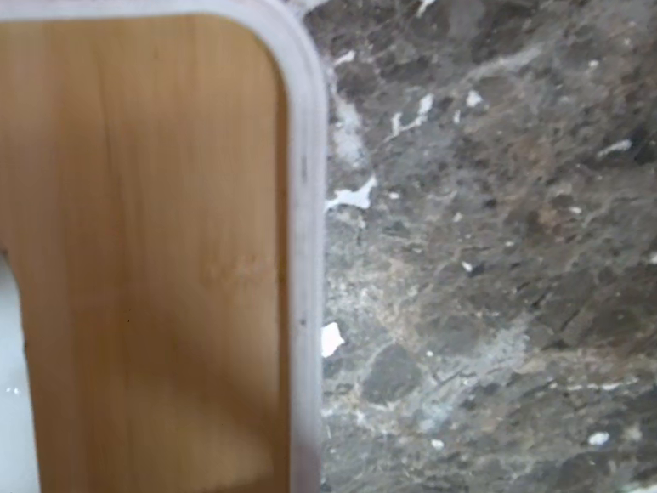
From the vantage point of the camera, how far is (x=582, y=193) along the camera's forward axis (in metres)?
0.179

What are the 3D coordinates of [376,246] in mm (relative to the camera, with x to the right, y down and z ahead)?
(10, 0, 163)

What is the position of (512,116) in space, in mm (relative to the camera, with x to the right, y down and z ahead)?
(43, -31, 165)

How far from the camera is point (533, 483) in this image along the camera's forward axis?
20.5 cm

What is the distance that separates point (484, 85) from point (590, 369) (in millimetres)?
86

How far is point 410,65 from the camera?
15.1 centimetres

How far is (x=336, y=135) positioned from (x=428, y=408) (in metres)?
0.080

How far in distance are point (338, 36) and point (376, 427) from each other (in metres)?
0.103

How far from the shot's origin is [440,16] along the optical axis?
15.0cm

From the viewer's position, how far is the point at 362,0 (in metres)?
0.142

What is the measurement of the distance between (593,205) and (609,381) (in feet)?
0.168

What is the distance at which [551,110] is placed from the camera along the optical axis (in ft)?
0.552

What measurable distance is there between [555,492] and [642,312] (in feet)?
0.185

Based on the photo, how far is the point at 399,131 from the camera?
155 mm

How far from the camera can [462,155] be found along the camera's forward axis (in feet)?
0.536

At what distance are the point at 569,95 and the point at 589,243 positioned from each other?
3.9 centimetres

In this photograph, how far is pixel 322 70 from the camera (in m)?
0.143

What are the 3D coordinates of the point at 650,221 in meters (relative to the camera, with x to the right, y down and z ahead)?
(0.080, -0.007, 0.189)
